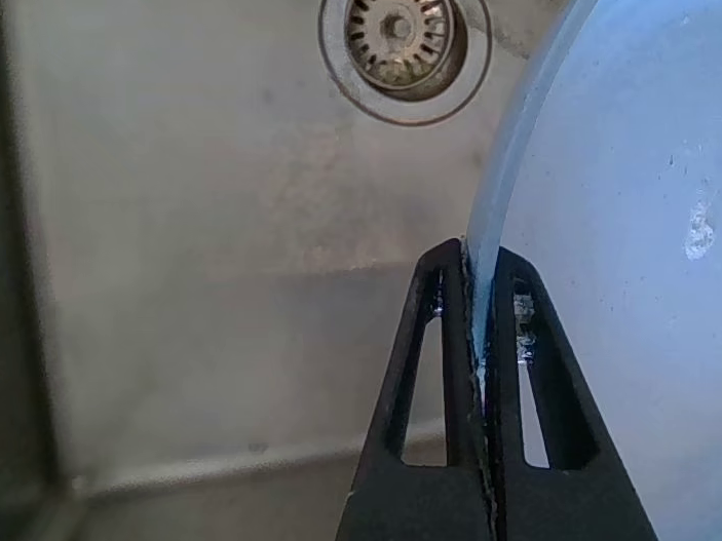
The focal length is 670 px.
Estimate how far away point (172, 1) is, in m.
0.42
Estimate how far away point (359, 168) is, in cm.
45.5
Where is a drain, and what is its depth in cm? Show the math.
Pixel: (403, 15)
Edges: (319, 33), (490, 33)
Apparent size = 490 − 319 = 171 px
True size ≈ 12.5 cm
Depth = focal length × true size ÷ apparent size = 670 × 12.5 ÷ 171 = 49.0 cm
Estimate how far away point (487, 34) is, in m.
0.48
